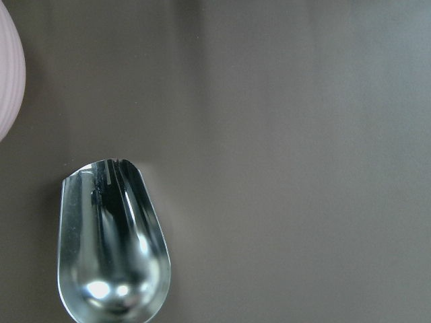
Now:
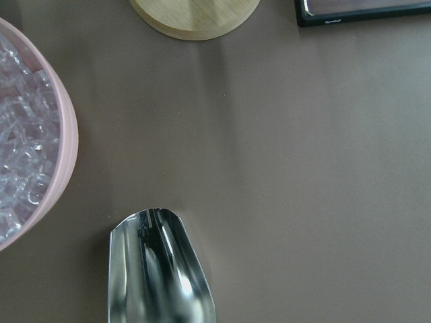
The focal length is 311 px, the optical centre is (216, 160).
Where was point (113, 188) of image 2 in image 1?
[69, 135]
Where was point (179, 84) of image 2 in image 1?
[147, 21]
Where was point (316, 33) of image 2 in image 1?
out of view
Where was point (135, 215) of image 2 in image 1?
[92, 165]
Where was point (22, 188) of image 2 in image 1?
out of view
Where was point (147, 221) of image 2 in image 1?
[105, 172]
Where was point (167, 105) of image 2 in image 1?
[132, 45]
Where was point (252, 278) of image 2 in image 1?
[215, 238]
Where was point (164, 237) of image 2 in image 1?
[123, 191]
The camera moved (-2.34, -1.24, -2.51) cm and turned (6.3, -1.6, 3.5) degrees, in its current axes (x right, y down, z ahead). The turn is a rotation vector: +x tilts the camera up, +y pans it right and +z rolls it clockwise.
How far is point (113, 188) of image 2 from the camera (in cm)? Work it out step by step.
Match in image 1: (69, 135)
Lens distortion: small
With the camera's turn undone = (69, 135) rotated by (-6.3, 1.6, -3.5) degrees = (79, 178)
Disparity in x = 79 − 113 = -34 px
Pixels from centre = 79 − 216 = -137 px
Depth = (focal length × move right − pixels from centre × move ahead) ÷ disparity = (311 × (-2.34) − (-137) × (-2.51)) ÷ (-34) = (-727.74 − 343.87) ÷ (-34) = -1071.61 ÷ (-34) = 31.5 cm
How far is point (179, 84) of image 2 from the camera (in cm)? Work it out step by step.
Match in image 1: (147, 21)
Lens distortion: small
With the camera's turn undone = (147, 21) rotated by (-6.3, 1.6, -3.5) degrees = (152, 65)
Disparity in x = 152 − 179 = -27 px
Pixels from centre = 152 − 216 = -64 px
Depth = (focal length × move right − pixels from centre × move ahead) ÷ disparity = (311 × (-2.34) − (-64) × (-2.51)) ÷ (-27) = (-727.74 − 160.64) ÷ (-27) = -888.38 ÷ (-27) = 32.9 cm
